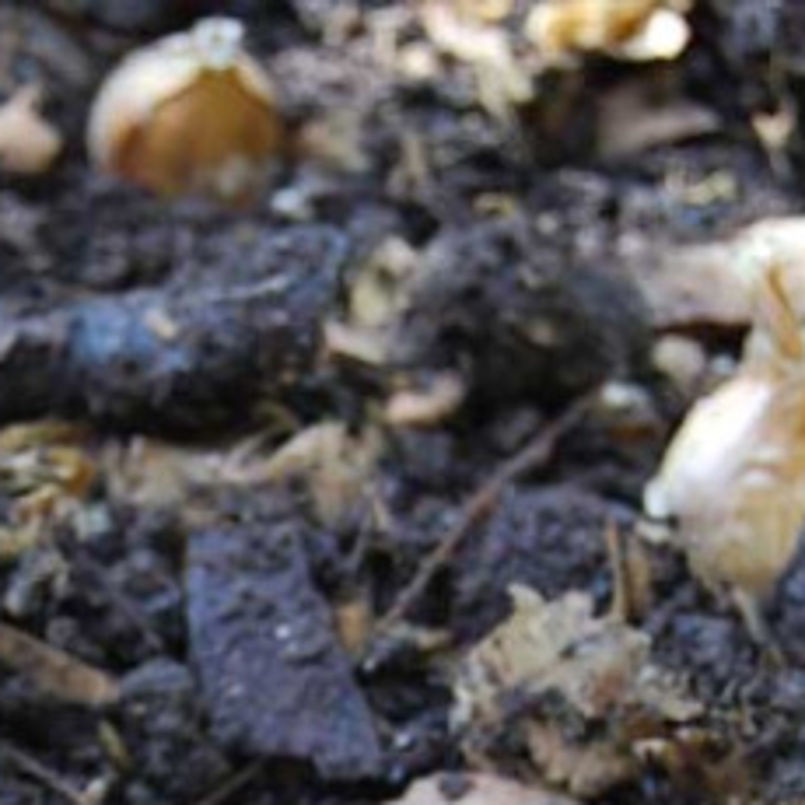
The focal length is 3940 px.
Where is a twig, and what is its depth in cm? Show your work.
Pixel: (481, 509)
Endpoints: (376, 635), (593, 390)
Apparent size = √((593 - 376)² + (635 - 390)²) = 327 px
Actual size ≈ 3.4 cm
Depth = focal length × actual size / apparent size = 3940 × 3.4 / 327 = 41.0 cm
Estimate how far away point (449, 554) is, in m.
0.407
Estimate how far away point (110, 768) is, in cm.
38.6
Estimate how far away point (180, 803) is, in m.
0.385
